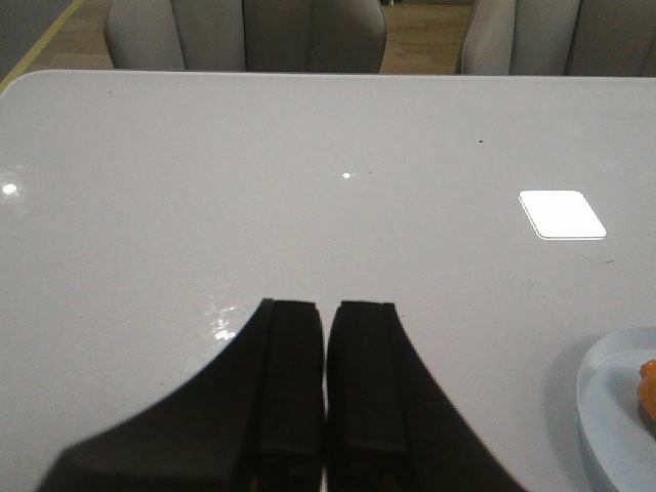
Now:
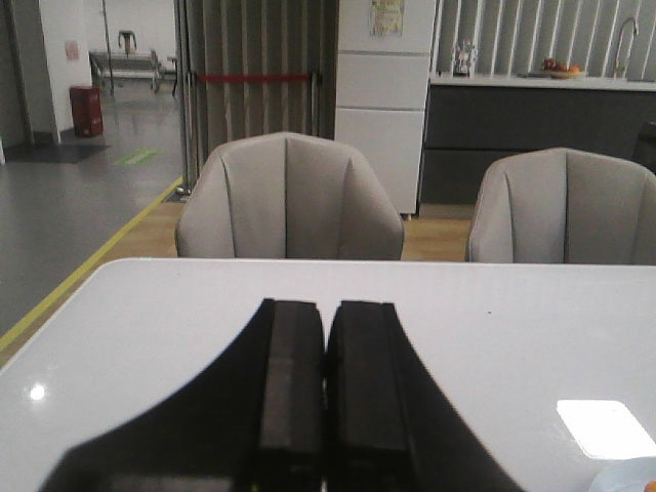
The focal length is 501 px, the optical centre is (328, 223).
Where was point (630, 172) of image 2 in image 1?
out of view
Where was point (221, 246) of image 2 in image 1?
[167, 50]
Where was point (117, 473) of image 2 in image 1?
on the gripper
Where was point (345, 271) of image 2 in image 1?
[316, 88]
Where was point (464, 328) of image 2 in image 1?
[452, 163]
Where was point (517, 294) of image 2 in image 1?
[513, 117]
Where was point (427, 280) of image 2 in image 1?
[412, 100]
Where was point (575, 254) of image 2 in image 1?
[580, 60]
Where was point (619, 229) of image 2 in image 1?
[636, 29]
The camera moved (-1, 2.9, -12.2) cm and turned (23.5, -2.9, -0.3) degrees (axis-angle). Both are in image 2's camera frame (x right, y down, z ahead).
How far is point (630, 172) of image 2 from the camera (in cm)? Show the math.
Match in image 1: out of view, so can't triangulate
Estimated depth: about 108.7 cm
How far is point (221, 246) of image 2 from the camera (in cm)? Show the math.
Match in image 1: (167, 50)
Lens distortion: small
With the camera's turn undone = (167, 50) rotated by (-23.5, 2.9, 0.3) degrees = (203, 262)
Disparity in x = 203 - 221 = -18 px
Pixels from centre = 203 - 328 = -125 px
Depth = (focal length * move right - pixels from centre * move ahead) / disparity = (501 * (-1) - (-125) * (-12.2)) / (-18) = (-501 - 1525) / (-18) = -2026 / (-18) = 112.6 cm
